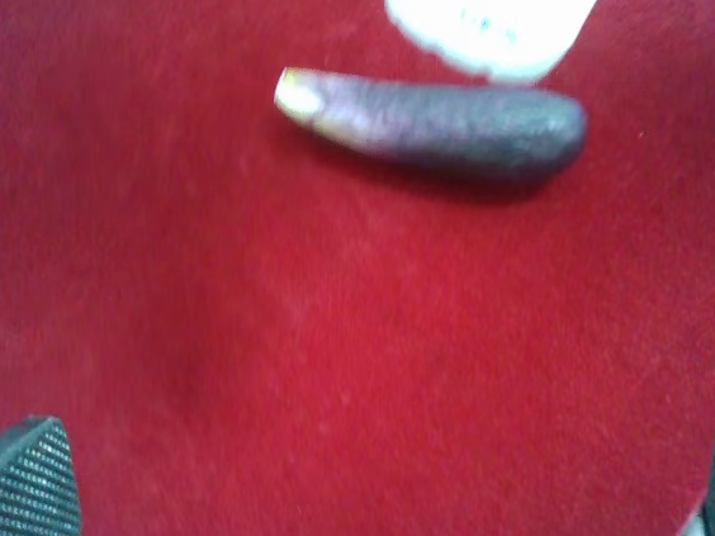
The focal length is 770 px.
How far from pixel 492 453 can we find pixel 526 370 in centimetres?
4.3

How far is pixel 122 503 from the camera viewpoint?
0.36 m

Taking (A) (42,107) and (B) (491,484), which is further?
(A) (42,107)

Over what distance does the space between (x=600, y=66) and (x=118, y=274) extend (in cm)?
27.7

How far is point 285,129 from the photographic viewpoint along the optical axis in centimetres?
41.8

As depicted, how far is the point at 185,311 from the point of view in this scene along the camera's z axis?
1.275ft

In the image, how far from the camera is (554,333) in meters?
0.37

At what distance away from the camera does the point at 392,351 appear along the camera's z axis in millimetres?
375

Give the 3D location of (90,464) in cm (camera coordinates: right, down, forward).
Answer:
(-12.6, 9.3, 36.8)

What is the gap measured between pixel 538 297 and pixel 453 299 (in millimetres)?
42

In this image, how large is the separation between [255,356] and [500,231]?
0.14m

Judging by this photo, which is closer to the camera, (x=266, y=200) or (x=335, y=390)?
(x=335, y=390)

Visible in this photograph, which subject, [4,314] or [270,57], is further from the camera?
[270,57]

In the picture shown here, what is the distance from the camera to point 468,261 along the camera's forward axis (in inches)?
15.26

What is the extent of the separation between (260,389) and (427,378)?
81mm

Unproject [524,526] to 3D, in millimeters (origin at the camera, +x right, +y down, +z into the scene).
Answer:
(75, 116, 346)

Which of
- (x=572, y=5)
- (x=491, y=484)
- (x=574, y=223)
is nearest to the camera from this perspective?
(x=491, y=484)

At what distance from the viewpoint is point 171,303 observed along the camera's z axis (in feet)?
1.28

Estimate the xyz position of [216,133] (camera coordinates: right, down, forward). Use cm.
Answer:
(-7.6, -7.2, 42.0)

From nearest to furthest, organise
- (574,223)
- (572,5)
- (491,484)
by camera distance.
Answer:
(491,484) < (574,223) < (572,5)

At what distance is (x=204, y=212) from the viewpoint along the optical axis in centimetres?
40.6

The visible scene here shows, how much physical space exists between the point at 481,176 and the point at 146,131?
7.15 inches

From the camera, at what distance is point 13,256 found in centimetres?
40.5
